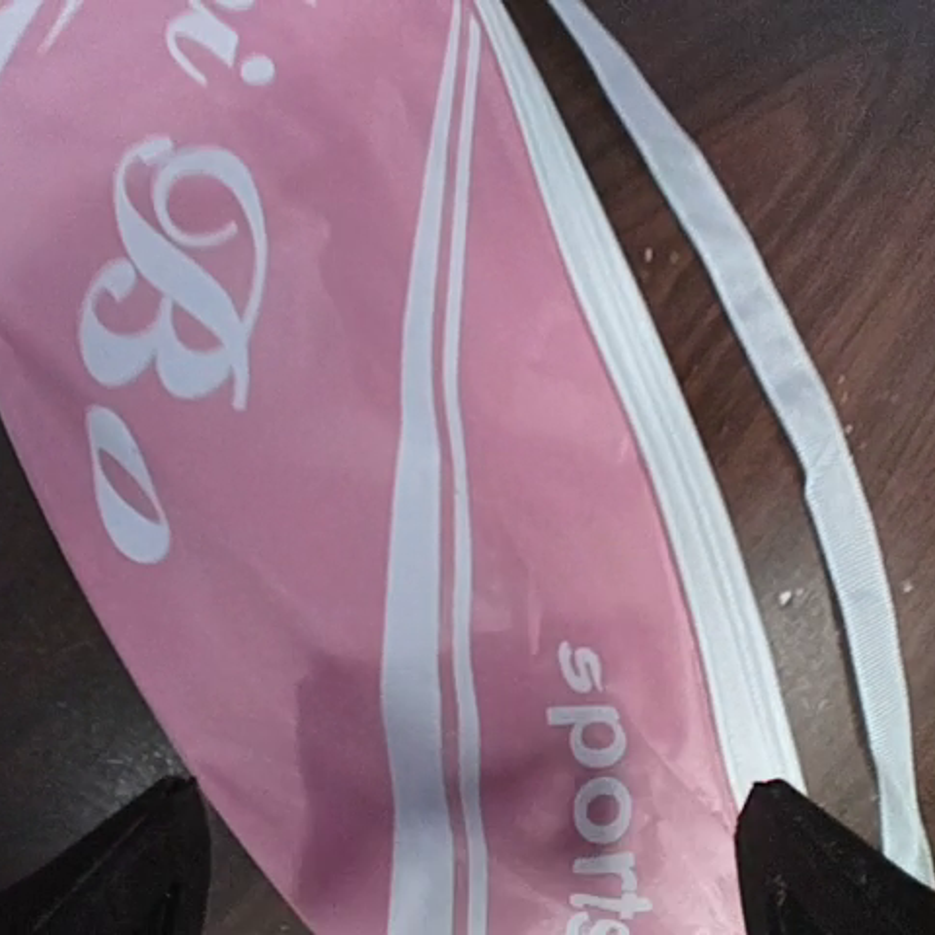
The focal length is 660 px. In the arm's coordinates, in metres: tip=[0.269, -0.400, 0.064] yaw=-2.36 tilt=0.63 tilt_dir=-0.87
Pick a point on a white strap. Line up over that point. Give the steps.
White strap: at (764, 326)
Going straight down, the gripper lands at: (459, 757)
Offset right in the image ≈ 0.084 m
Offset up in the image ≈ 0.111 m
Image right, in the arm's axes = (cos(yaw), sin(yaw)) = (cos(-2.36), sin(-2.36)) = (-0.710, -0.704)
Image up, in the arm's axes = (-sin(yaw), cos(yaw)) = (0.704, -0.710)
Move = offset right * image right + offset up * image up = 0.084 * (-0.710, -0.704) + 0.111 * (0.704, -0.710) = (0.019, -0.138) m
New position = tip + move = (0.269, -0.400) + (0.019, -0.138) = (0.288, -0.538) m
Distance to move = sqrt(0.019^2 + (-0.138)^2) = 0.139 m
Already lined up (within 0.02 m)? 0.139 >= 0.02, so no
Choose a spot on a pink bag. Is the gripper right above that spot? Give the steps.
Pink bag: at (244, 180)
Going straight down, the gripper lands at: (459, 757)
Offset right in the image ≈ -0.057 m
Offset up in the image ≈ 0.138 m
Image right, in the arm's axes = (cos(yaw), sin(yaw)) = (cos(-2.36), sin(-2.36)) = (-0.710, -0.704)
Image up, in the arm's axes = (-sin(yaw), cos(yaw)) = (0.704, -0.710)
Move = offset right * image right + offset up * image up = -0.057 * (-0.710, -0.704) + 0.138 * (0.704, -0.710) = (0.138, -0.058) m
New position = tip + move = (0.269, -0.400) + (0.138, -0.058) = (0.407, -0.458) m
Distance to move = sqrt(0.138^2 + (-0.058)^2) = 0.150 m
Lined up (within 0.02 m)? 0.150 >= 0.02, so no
